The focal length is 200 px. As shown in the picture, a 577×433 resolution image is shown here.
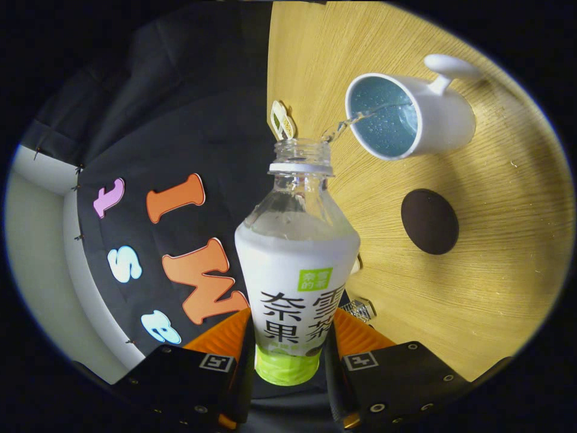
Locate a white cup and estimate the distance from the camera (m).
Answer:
(411, 118), 0.133 m

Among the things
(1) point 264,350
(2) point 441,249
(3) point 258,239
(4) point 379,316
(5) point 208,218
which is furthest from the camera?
(5) point 208,218

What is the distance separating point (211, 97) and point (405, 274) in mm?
1114

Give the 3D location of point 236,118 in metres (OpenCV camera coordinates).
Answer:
(-0.232, -0.506, 0.759)

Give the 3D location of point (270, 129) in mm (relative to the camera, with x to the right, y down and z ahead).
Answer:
(-76, -422, 758)

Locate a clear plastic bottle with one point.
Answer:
(297, 264)

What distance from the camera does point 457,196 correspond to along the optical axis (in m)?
0.141

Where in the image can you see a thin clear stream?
(348, 123)

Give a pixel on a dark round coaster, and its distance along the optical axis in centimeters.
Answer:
(429,221), 18.8 centimeters

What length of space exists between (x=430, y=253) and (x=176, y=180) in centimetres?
83.7

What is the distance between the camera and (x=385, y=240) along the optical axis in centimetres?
30.1

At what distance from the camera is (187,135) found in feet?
2.413

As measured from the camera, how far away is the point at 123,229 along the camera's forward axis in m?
0.654

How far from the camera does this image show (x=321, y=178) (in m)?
0.084

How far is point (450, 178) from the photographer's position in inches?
5.64

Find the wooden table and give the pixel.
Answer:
[501,270]

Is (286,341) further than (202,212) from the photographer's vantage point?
No

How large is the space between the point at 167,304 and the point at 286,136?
2.761ft

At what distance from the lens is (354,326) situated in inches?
3.87

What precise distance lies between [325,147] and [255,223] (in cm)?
5.0

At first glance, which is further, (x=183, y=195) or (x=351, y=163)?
(x=183, y=195)

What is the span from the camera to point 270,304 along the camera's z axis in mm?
80
